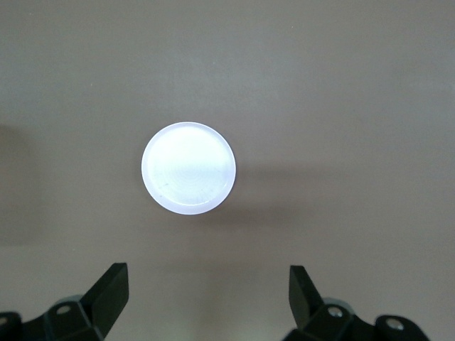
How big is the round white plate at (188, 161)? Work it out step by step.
Real size ≈ 18.6 cm
Opposite edges: (141, 168), (235, 168)
Apparent size = 235 - 141 = 94 px
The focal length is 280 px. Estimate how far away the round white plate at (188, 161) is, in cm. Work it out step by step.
Depth = focal length · real size / apparent size = 280 · 18.6 / 94 = 55.4 cm
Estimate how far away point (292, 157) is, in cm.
55.4
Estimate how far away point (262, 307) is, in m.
0.610
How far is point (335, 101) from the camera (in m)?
0.534
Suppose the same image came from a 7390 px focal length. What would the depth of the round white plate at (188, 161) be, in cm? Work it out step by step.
Depth = focal length · real size / apparent size = 7390 · 18.6 / 94 = 1462.3 cm
